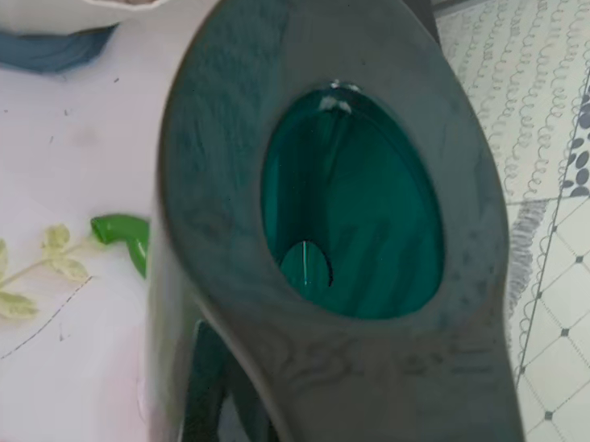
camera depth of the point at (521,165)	48 cm
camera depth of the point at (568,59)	51 cm
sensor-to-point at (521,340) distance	37 cm
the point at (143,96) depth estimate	49 cm
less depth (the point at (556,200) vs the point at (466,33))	The point at (556,200)
